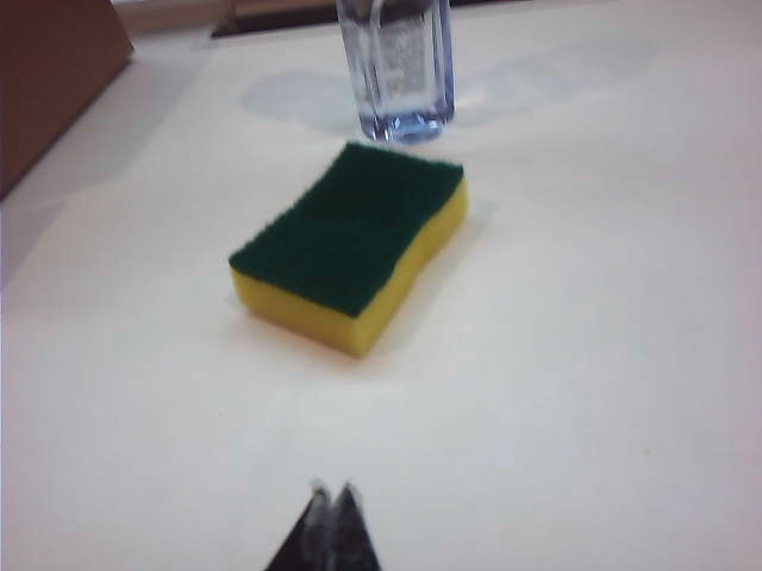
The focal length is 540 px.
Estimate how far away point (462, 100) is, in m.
0.365
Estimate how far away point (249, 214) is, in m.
0.310
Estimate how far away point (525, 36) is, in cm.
41.8
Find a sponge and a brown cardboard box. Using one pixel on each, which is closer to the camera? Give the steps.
Sponge: at (329, 273), depth ≈ 22.7 cm
Brown cardboard box: at (64, 48), depth ≈ 41.1 cm
Comparison: 22.7 < 41.1
Answer: sponge
